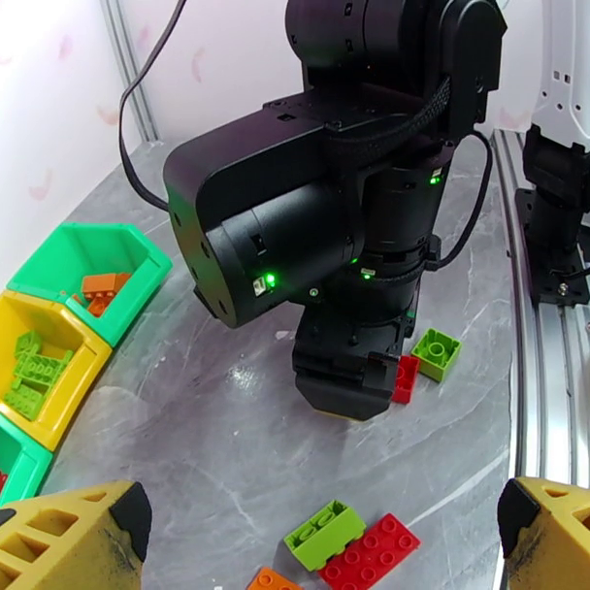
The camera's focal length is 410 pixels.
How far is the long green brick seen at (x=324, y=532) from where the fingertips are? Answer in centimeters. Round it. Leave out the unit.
16
